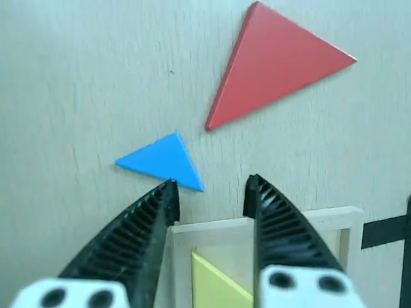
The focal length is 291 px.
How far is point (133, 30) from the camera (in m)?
0.142
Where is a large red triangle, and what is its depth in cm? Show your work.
Pixel: (273, 67)
Endpoints: (244, 17), (282, 97)
Span in pixels = sqrt((282 - 244)^2 + (97 - 17)^2) = 89 px
Physical span ≈ 4.7 cm
Distance from the camera = focal length * physical span / span in pixels = 291 * 4.7 / 89 = 15.4 cm
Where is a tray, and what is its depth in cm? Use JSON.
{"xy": [329, 220], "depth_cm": 18.9}
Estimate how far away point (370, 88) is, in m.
0.186
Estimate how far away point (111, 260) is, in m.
0.087
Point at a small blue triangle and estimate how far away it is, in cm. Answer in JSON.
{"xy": [161, 161], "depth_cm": 14.8}
